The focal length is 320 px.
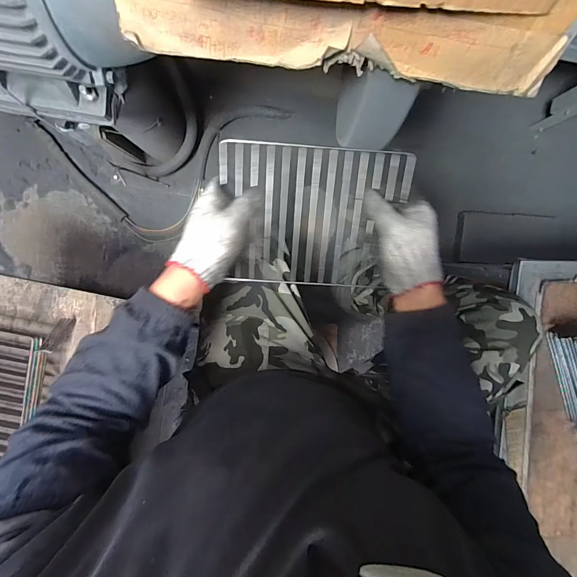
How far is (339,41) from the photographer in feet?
0.852

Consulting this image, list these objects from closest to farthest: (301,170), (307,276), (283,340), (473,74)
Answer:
(473,74) < (301,170) < (307,276) < (283,340)

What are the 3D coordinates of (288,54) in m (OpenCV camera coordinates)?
(0.000, -0.199, 0.272)

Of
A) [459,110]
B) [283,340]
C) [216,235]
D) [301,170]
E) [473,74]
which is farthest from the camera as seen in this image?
[459,110]

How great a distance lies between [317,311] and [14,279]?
741mm

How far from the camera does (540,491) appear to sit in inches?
24.04

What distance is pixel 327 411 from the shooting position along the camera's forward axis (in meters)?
0.396

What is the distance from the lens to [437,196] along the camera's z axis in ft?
3.828

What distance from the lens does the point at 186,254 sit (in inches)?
14.78

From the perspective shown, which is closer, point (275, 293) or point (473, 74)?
point (473, 74)

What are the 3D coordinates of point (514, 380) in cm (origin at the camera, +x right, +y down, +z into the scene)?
(35.0, 14.2, 49.5)

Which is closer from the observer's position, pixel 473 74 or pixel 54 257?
pixel 473 74

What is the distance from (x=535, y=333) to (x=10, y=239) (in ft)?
4.360

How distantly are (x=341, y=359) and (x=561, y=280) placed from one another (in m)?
0.645

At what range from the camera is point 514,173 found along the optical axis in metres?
1.022

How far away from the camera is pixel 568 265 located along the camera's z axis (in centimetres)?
55.9

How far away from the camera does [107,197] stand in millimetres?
954

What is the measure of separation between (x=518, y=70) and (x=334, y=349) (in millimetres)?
845

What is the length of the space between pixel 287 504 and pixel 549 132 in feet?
3.944

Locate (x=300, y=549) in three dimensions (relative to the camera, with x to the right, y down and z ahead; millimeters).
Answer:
(8, 183, 225)

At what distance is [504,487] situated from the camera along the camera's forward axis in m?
0.355

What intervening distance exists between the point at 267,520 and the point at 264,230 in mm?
325

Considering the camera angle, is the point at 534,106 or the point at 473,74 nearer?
the point at 473,74
